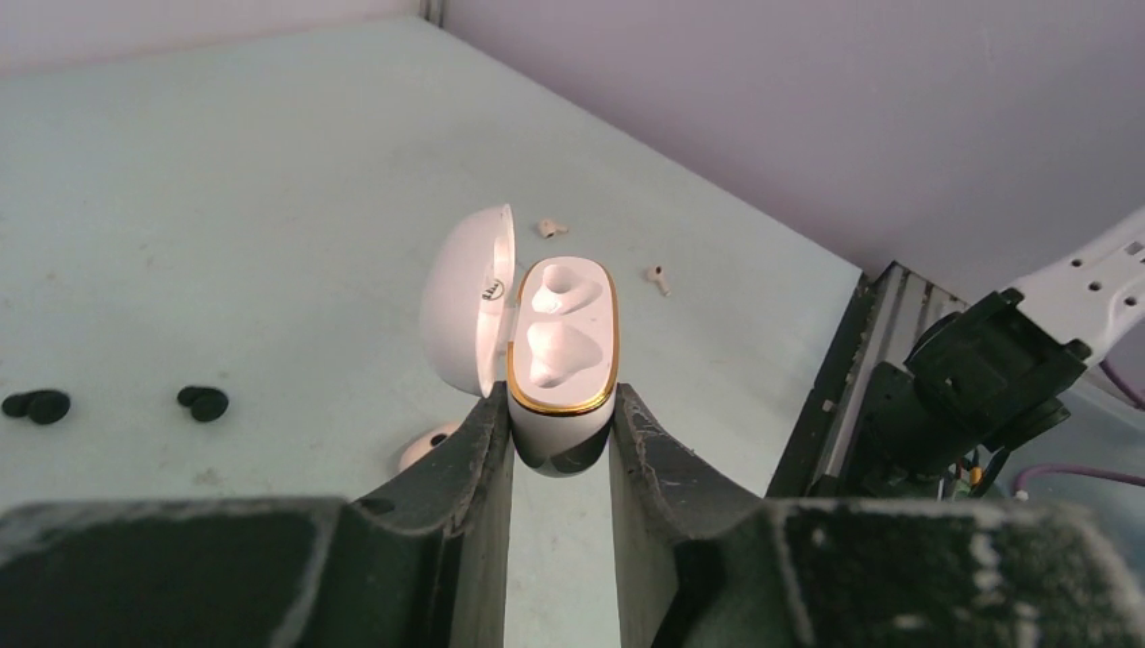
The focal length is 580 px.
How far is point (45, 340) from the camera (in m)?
0.339
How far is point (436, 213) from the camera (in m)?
0.524
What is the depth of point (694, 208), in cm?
66.1
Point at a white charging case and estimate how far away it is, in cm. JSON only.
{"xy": [554, 330], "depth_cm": 12.4}
